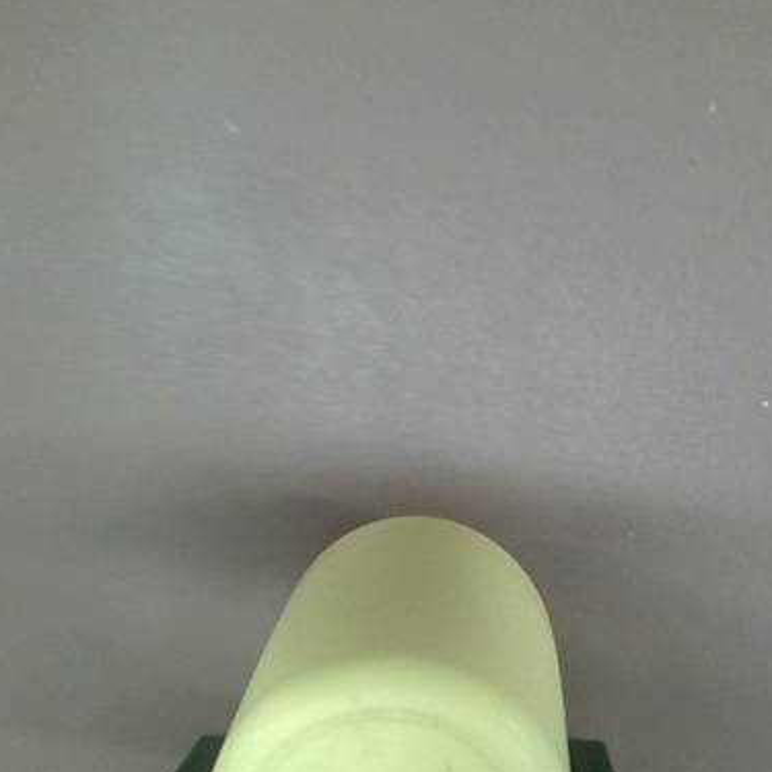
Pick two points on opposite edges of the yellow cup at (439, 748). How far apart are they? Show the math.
Actual size ≈ 5.2 cm
Edge pixels: (223, 748), (567, 748)
Apparent size = 567 − 223 = 344 px
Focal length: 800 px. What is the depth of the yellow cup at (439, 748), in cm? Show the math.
Depth = focal length × actual size / apparent size = 800 × 5.2 / 344 = 12.1 cm
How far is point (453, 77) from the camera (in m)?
0.217
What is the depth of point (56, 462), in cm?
22.3
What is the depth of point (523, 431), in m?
0.226
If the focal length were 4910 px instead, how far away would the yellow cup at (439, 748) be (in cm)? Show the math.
Depth = focal length × actual size / apparent size = 4910 × 5.2 / 344 = 74.2 cm
